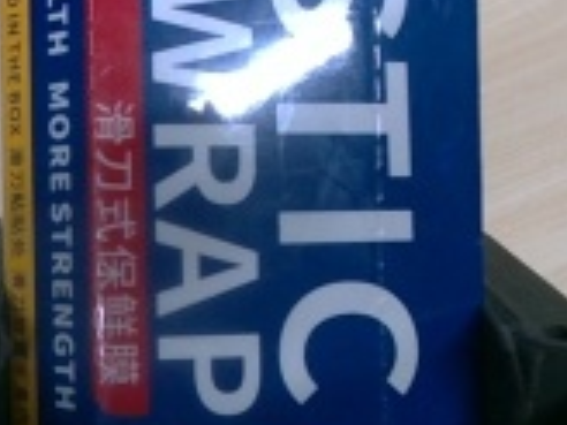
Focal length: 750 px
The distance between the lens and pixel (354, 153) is 7 centimeters.
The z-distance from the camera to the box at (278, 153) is 6 centimeters.
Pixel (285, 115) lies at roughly 6 centimeters from the camera.
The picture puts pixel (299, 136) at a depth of 6 centimeters.
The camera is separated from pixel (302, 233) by 6 centimeters.
